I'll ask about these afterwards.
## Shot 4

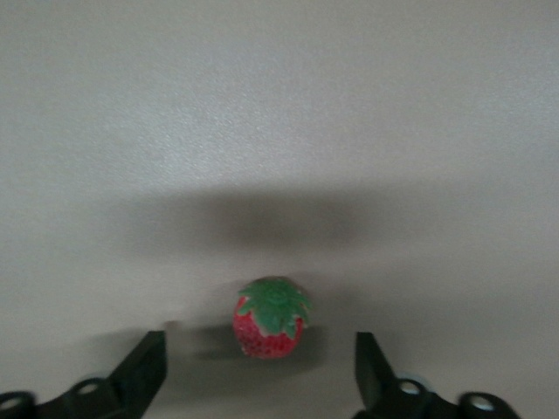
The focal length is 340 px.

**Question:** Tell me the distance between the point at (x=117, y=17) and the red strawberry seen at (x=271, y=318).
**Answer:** 141 mm

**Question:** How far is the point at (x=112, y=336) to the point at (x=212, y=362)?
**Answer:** 47 mm

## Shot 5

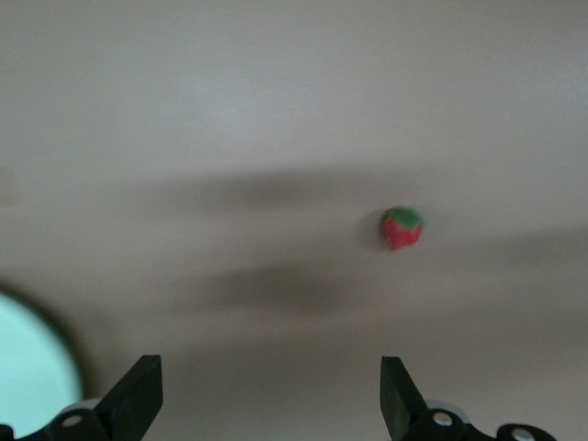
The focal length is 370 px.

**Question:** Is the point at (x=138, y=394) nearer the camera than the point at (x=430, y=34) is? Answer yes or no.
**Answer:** Yes

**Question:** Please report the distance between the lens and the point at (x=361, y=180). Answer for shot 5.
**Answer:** 300 mm

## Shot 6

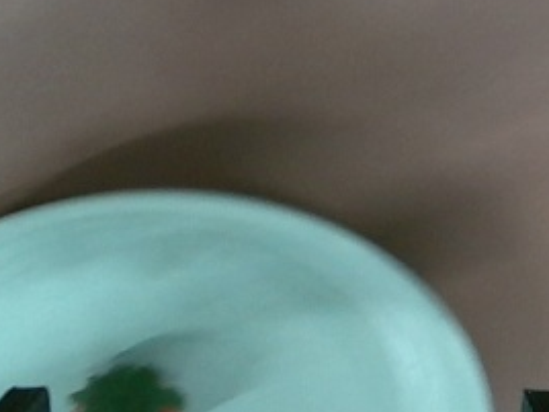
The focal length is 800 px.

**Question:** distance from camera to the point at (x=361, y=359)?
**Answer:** 248 mm

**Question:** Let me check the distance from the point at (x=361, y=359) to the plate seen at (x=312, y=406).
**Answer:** 23 mm

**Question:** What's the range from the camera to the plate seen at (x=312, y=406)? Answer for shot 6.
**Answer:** 256 mm

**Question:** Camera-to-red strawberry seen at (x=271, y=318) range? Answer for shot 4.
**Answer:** 140 mm

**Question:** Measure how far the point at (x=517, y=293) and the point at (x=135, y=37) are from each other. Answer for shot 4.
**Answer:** 211 mm

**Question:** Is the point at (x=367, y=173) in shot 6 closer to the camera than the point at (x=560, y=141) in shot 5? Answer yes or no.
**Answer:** Yes

